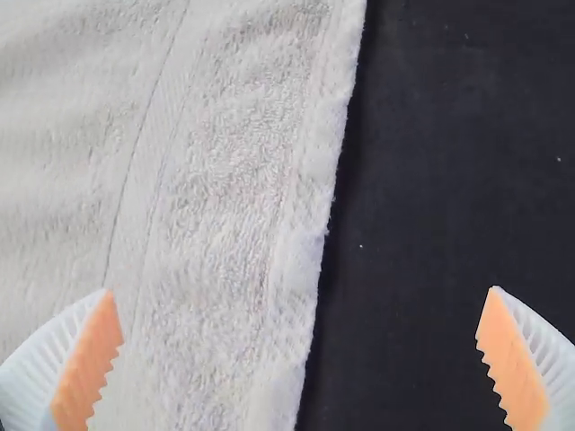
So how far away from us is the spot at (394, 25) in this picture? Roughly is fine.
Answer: roughly 201 mm
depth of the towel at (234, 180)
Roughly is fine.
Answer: roughly 194 mm
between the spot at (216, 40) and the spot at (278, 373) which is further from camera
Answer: the spot at (216, 40)
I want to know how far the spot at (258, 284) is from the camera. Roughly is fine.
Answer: roughly 183 mm
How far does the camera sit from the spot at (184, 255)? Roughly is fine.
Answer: roughly 190 mm
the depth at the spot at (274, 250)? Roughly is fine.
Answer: roughly 185 mm
